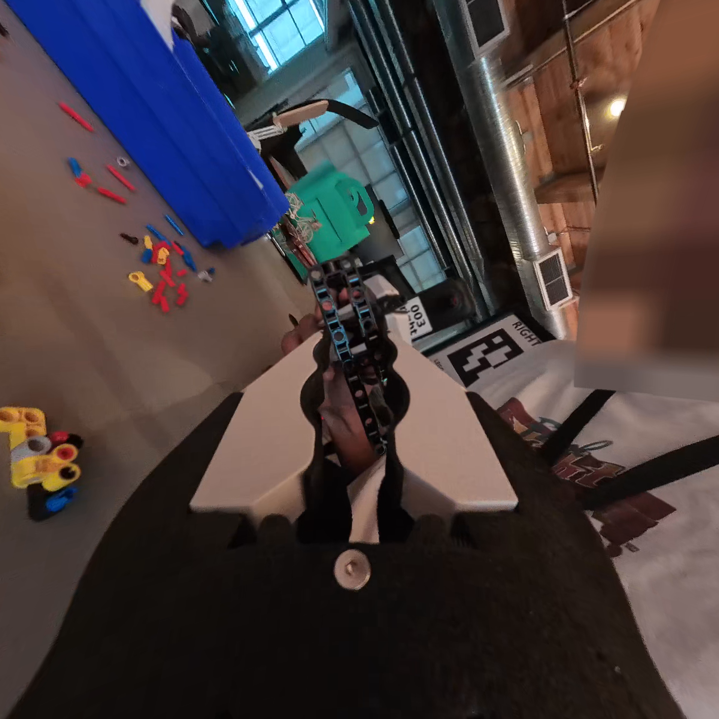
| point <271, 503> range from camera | 6.5 cm |
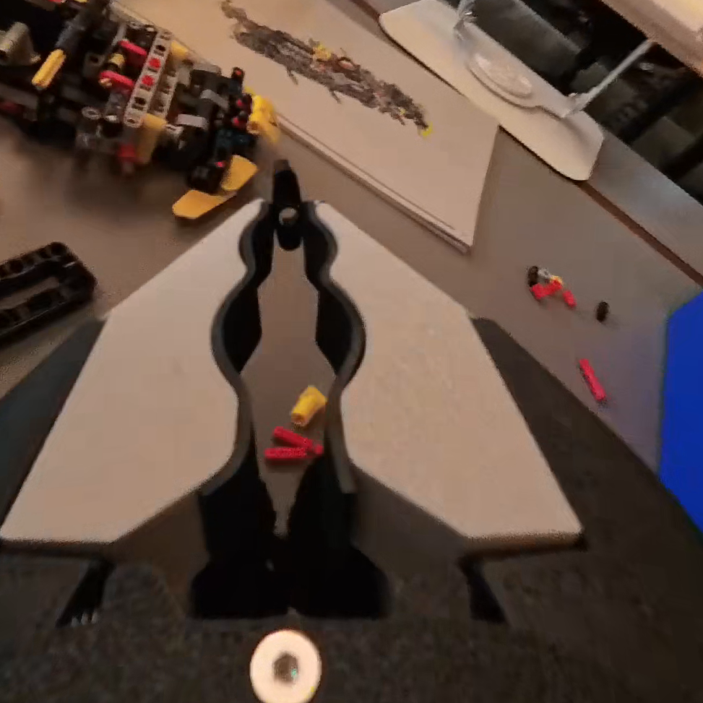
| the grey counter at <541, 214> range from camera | 42.4 cm |
